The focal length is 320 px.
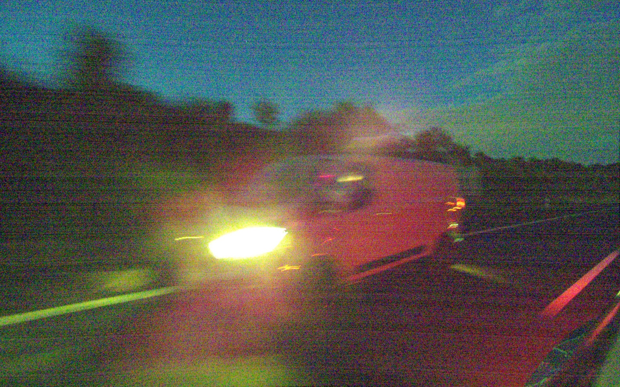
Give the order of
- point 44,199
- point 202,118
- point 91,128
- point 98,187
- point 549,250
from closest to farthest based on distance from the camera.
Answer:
point 549,250 < point 44,199 < point 98,187 < point 91,128 < point 202,118

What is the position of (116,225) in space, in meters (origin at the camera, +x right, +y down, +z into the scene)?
(-6.07, 1.10, 10.27)

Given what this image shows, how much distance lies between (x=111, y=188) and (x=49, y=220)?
3.63m

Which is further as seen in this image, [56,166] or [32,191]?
[56,166]

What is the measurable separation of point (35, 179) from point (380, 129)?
21.5m

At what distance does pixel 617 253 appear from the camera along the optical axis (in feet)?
25.6

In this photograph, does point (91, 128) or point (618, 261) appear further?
point (91, 128)

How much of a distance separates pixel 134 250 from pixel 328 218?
625cm

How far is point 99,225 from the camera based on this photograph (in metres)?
10.2

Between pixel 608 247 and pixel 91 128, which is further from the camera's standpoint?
pixel 91 128

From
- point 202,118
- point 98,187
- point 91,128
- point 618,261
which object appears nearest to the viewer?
point 618,261

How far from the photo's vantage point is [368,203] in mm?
3816

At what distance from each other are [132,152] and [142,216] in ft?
17.8

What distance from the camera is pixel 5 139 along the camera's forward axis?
13477 mm

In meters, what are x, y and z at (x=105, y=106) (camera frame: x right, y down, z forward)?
(-8.66, -3.48, 13.85)

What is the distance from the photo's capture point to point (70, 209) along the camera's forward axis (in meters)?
10.4

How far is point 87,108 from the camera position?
1394 cm

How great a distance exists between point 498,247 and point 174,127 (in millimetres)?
15042

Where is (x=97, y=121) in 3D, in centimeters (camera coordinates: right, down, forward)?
(-944, -300, 1450)

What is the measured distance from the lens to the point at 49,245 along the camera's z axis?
7.37 m

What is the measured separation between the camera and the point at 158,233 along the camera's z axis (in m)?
9.11

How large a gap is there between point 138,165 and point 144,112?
2.72 metres

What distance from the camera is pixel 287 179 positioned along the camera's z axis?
5.20 m
